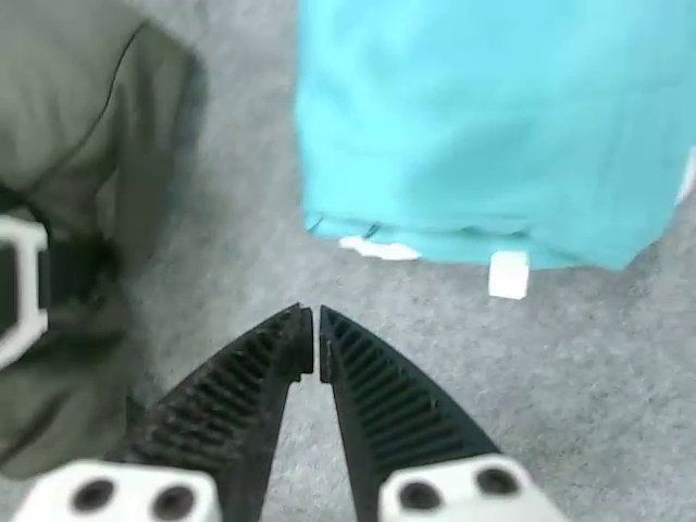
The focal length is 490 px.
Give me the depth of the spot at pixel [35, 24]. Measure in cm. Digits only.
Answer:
23.4
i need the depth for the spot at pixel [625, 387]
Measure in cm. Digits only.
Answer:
26.6
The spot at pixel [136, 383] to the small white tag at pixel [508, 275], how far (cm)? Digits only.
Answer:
19.7
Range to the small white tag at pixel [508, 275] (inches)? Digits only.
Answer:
8.0
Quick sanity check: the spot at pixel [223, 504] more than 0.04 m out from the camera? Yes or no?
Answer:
Yes.
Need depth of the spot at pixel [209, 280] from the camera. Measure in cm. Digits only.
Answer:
25.5
